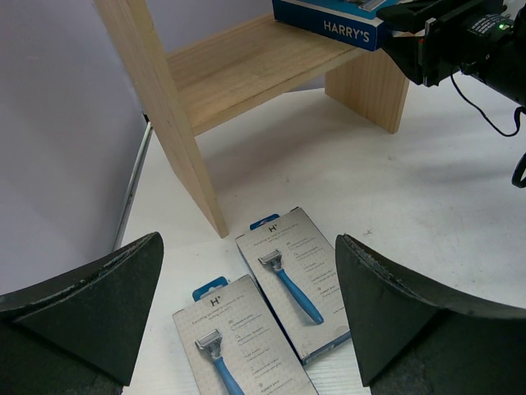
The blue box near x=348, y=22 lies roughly 15 inches from the fingertips.
